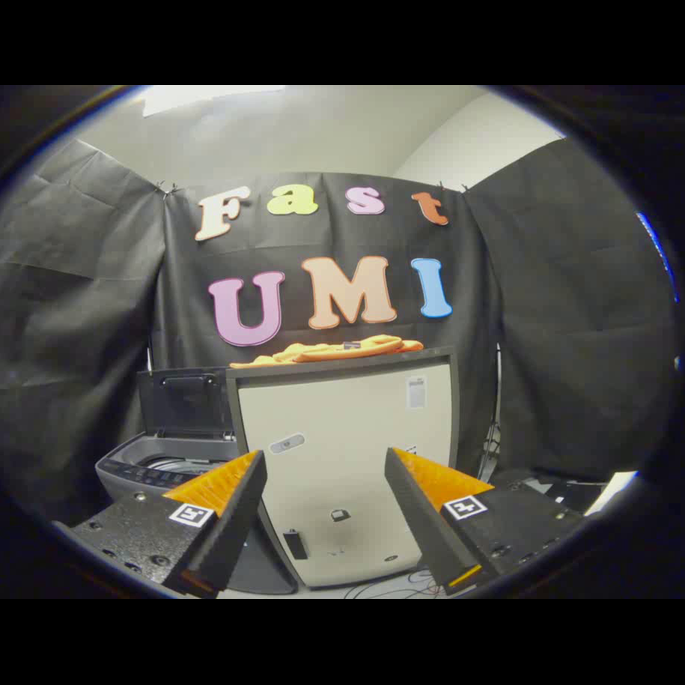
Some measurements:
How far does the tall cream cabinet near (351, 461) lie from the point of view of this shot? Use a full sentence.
The range from the camera to the tall cream cabinet near (351, 461) is 32.0 centimeters.
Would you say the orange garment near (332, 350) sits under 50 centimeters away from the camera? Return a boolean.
true
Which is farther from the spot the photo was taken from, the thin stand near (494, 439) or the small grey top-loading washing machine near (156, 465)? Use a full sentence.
Of the thin stand near (494, 439) and the small grey top-loading washing machine near (156, 465), the more remote from the camera is the thin stand.
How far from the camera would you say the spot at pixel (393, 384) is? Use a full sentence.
The range from the camera to the spot at pixel (393, 384) is 35.1 centimeters.
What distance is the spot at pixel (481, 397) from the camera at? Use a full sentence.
The camera is separated from the spot at pixel (481, 397) by 98.1 centimeters.
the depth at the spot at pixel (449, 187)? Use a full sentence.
In camera coordinates, the spot at pixel (449, 187) has a depth of 111.1 centimeters.
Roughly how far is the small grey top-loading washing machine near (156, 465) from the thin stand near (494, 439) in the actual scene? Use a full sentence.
The thin stand near (494, 439) lies at a distance from the small grey top-loading washing machine near (156, 465) of about 146.3 centimeters.
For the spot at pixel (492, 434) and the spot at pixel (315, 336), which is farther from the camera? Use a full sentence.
Of the spot at pixel (492, 434) and the spot at pixel (315, 336), the more distant from the viewpoint is the spot at pixel (492, 434).
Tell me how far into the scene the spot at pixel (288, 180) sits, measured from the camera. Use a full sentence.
The distance from the camera to the spot at pixel (288, 180) is 91.7 centimeters.
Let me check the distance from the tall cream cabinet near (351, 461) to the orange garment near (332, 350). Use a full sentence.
Measured in 3D, the distance from the tall cream cabinet near (351, 461) to the orange garment near (332, 350) is 19.3 centimeters.
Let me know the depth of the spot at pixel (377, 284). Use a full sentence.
From where the picture was taken, the spot at pixel (377, 284) is about 92.7 centimeters away.
